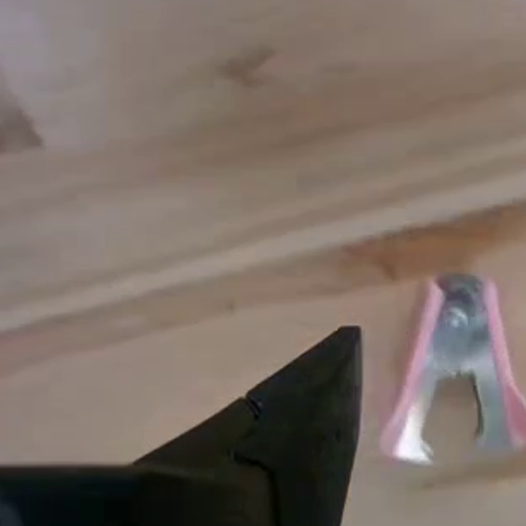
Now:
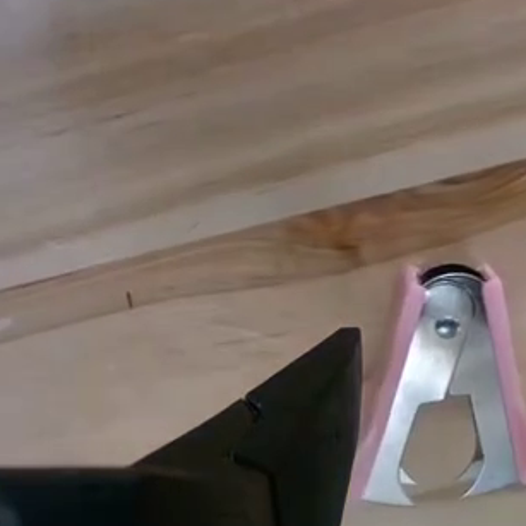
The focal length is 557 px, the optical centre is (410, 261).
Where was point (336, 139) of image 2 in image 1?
[384, 190]
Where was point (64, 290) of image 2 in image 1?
[186, 296]
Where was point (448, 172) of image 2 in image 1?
[456, 212]
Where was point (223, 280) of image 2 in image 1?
[298, 290]
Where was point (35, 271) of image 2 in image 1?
[169, 281]
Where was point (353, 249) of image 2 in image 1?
[390, 267]
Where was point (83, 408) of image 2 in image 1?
[178, 395]
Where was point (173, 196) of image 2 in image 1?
[273, 227]
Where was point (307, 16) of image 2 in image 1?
[372, 113]
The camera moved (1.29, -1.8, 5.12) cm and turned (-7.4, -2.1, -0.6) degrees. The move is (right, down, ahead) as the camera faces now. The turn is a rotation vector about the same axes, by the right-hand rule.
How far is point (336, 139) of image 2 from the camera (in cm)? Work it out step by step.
Same point in image 1: (384, 190)
Lens distortion: small
Without the rotation = (384, 190) rotated by (7.4, 2.1, 0.6) degrees = (405, 115)
Parallax in x = 405 - 336 = 69 px
Pixels from centre = 405 - 410 = -5 px
Depth = (focal length * move right - pixels from centre * move ahead) / parallax = (557 * 1.29 - (-5) * 5.12) / 69 = (718.53 - (-25.6)) / 69 = 744.13 / 69 = 10.8 cm
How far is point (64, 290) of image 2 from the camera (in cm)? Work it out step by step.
Same point in image 1: (186, 296)
Lens distortion: small
Without the rotation = (186, 296) rotated by (7.4, 2.1, 0.6) degrees = (209, 222)
Parallax in x = 209 - 64 = 145 px
Pixels from centre = 209 - 410 = -201 px
Depth = (focal length * move right - pixels from centre * move ahead) / parallax = (557 * 1.29 - (-201) * 5.12) / 145 = (718.53 - (-1029.12)) / 145 = 1747.65 / 145 = 12.1 cm
